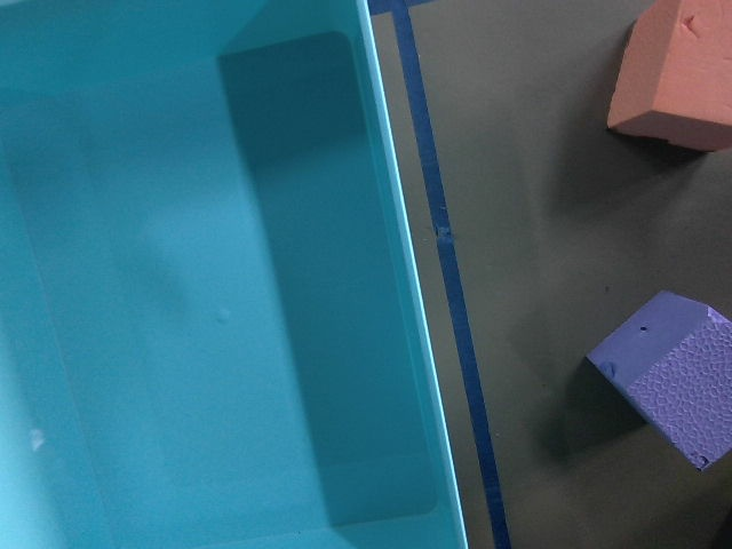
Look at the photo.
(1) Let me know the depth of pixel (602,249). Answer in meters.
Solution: roughly 0.314 meters
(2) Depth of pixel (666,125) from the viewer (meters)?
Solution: roughly 0.281 meters
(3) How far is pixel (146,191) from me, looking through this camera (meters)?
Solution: roughly 0.321 meters
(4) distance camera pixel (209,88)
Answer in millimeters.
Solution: roughly 311 millimeters
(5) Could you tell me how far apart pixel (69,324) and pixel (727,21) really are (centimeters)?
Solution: roughly 40.4 centimeters
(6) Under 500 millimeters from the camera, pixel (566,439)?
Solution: yep
